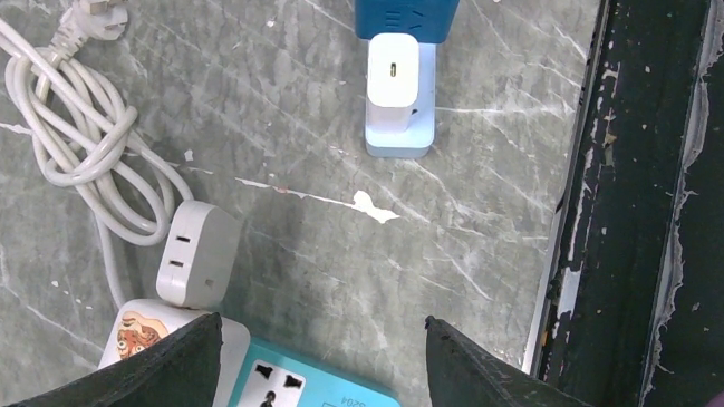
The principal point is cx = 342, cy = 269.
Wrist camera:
How is the white plug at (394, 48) positioned relative to the camera? Give its x, y, z in cm, where the axes are x right, y down, z forward.
(2.9, -12.3, 26.6)

